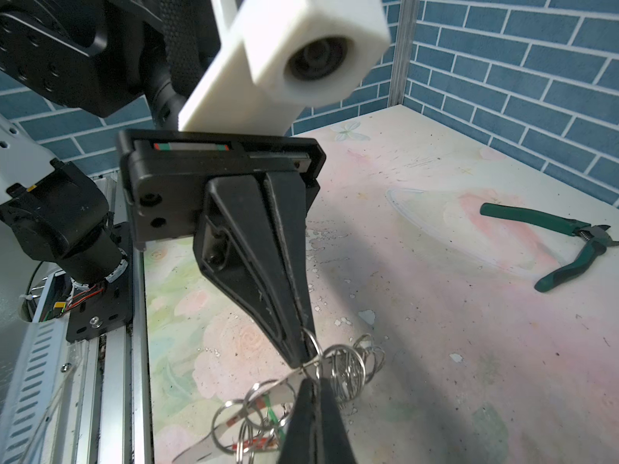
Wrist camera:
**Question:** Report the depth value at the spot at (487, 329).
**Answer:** 29.6 cm.

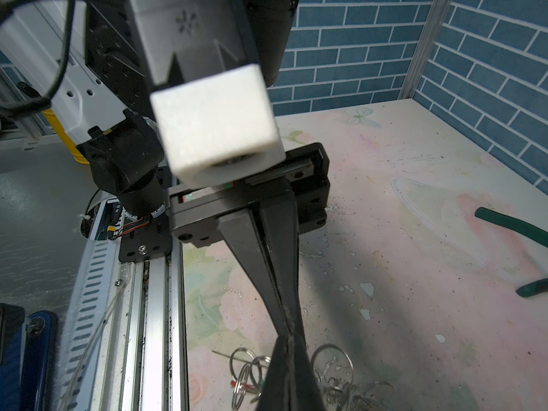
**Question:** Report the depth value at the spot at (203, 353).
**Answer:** 27.5 cm.

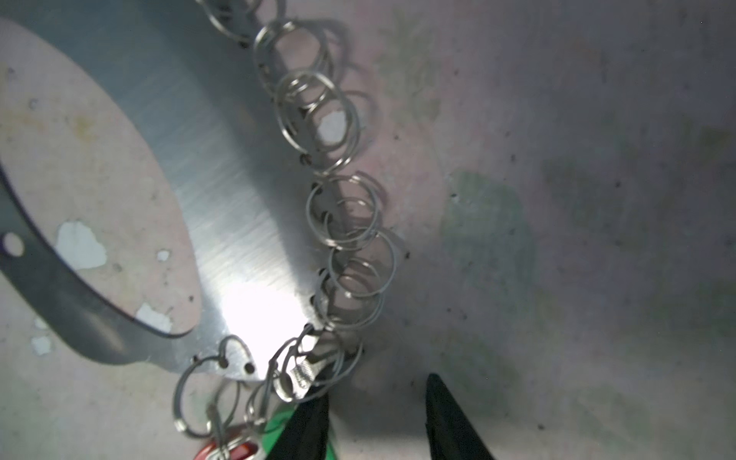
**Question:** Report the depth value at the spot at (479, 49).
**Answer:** 8.6 cm.

